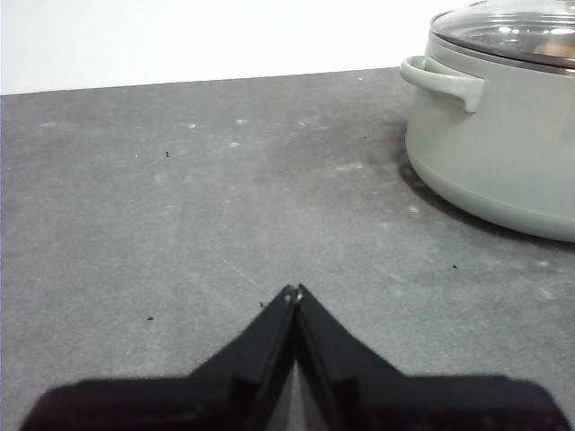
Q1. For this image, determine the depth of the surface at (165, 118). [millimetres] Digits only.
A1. 550

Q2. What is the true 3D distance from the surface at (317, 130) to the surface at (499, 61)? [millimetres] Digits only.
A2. 264

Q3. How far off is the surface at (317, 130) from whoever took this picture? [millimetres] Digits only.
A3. 513

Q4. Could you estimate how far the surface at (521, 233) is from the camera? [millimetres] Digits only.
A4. 335

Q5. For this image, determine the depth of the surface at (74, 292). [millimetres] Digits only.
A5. 285

